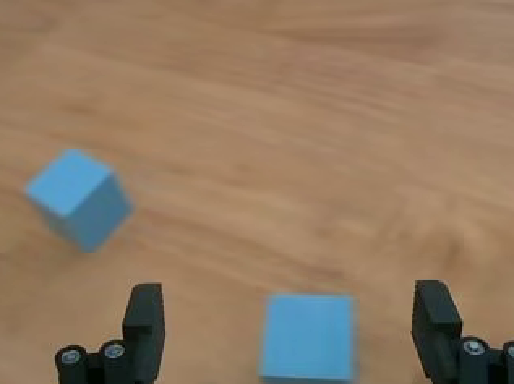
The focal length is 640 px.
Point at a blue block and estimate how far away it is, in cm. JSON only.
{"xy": [81, 200], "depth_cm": 27.5}
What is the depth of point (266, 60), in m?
0.364
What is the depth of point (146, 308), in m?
0.163
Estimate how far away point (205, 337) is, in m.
0.255
